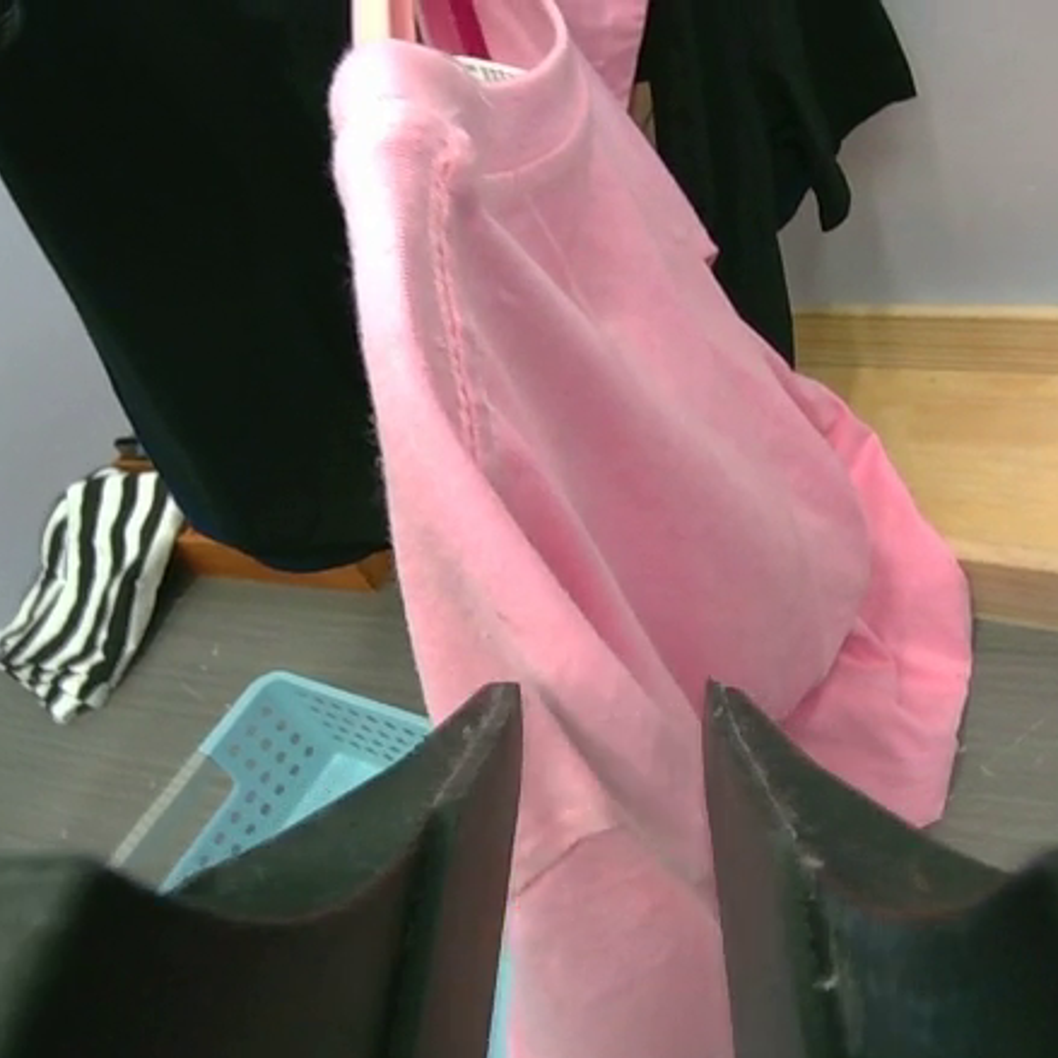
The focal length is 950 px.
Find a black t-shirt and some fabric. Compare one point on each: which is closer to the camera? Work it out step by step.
Black t-shirt: pixel (762, 83), depth ~ 52.0 cm
Fabric: pixel (71, 639), depth ~ 77.4 cm
Compare the depths: 52.0 < 77.4
Closer: black t-shirt
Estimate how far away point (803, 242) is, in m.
0.75
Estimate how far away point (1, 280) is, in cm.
85.6
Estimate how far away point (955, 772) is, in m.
0.50
